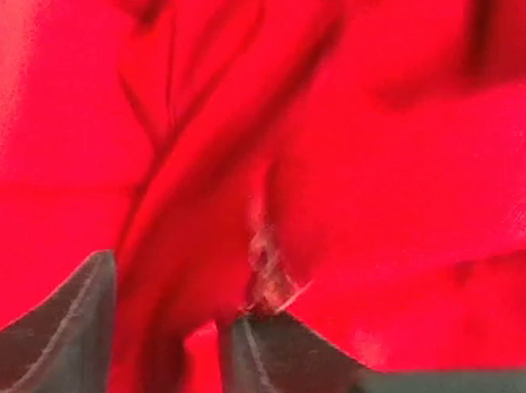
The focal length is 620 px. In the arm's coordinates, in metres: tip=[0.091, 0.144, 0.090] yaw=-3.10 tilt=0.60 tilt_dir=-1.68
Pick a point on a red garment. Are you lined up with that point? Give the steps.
Red garment: pixel (371, 38)
Spot straight below the gripper: (161, 254)
Error right in the image ≈ 0.050 m
Error up in the image ≈ 0.052 m
Image right, in the arm's axes = (cos(yaw), sin(yaw)) = (cos(-3.10), sin(-3.10)) = (-0.999, -0.042)
Image up, in the arm's axes = (-sin(yaw), cos(yaw)) = (0.042, -0.999)
Move = error right · image right + error up · image up = 0.050 · (-0.999, -0.042) + 0.052 · (0.042, -0.999) = (-0.048, -0.054) m
Goal = tip + move = (0.091, 0.144) + (-0.048, -0.054) = (0.043, 0.090) m
Length of the move = √((-0.048)² + (-0.054)²) = 0.072 m
Lined up (within 0.02 m)? 0.072 ≥ 0.02, so no
